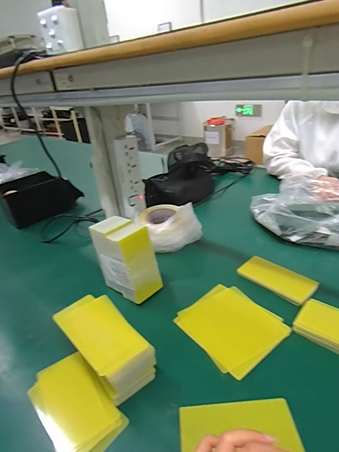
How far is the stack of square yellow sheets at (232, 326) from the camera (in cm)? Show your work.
Endpoints: (203, 295), (264, 358)
Real span ≈ 15.5 cm
Span in pixels = sqrt((264 - 203)^2 + (358 - 295)^2) = 88 px
Focal length ≈ 290 px
Distance from the camera = focal length * real span / span in pixels = 290 * 15.5 / 88 = 51.1 cm
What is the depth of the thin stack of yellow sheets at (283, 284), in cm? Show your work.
Endpoints: (242, 265), (312, 296)
Real span ≈ 15.8 cm
Span in pixels = sqrt((312 - 242)^2 + (296 - 265)^2) = 77 px
Distance from the camera = focal length * real span / span in pixels = 290 * 15.8 / 77 = 59.5 cm
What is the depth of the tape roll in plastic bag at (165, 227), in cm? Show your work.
Endpoints: (149, 235), (195, 214)
Real span ≈ 13.4 cm
Span in pixels = sqrt((195 - 149)^2 + (235 - 214)^2) = 51 px
Distance from the camera = focal length * real span / span in pixels = 290 * 13.4 / 51 = 76.2 cm
